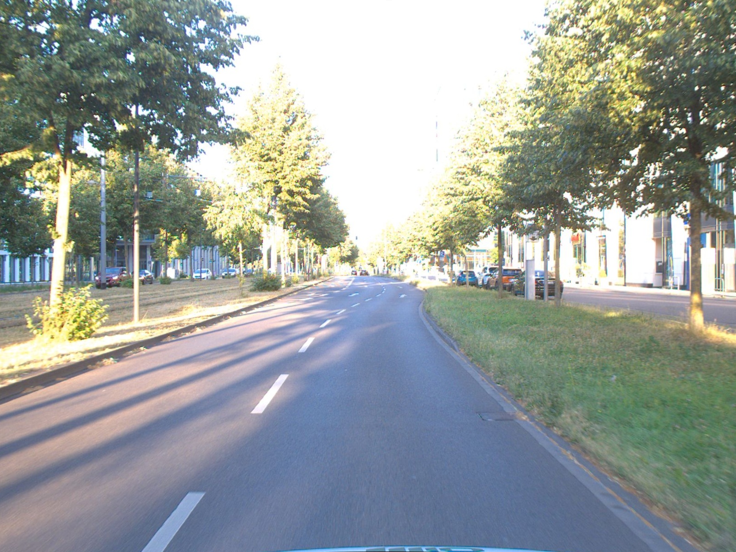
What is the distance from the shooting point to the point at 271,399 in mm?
9068

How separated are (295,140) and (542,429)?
34790 millimetres

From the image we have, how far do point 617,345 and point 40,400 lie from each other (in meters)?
9.72

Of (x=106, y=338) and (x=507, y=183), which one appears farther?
(x=507, y=183)

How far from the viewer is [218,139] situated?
15172 millimetres

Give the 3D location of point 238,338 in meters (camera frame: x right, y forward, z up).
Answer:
(-2.85, 16.44, -1.32)

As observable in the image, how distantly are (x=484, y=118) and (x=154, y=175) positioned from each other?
27.3 metres

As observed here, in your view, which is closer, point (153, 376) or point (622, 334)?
point (153, 376)

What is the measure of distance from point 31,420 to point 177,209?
56632 millimetres

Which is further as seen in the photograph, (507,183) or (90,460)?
(507,183)

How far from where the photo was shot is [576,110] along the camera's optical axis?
41.8 feet

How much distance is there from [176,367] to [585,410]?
6.67 meters

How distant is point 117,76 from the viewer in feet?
39.6

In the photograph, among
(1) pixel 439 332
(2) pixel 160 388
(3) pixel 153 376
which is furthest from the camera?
(1) pixel 439 332

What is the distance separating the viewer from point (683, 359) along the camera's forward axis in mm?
11348

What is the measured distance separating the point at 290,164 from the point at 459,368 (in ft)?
98.2

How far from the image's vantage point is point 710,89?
12691 mm

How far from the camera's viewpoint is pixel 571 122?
13090mm

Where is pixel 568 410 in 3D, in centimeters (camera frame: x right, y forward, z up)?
(208, 766, -133)

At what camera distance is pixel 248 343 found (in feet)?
51.0

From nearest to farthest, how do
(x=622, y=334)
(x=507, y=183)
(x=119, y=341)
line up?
(x=119, y=341)
(x=622, y=334)
(x=507, y=183)

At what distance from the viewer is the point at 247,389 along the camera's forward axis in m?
9.82

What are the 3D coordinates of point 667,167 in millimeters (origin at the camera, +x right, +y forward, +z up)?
(6239, 15301, 2150)
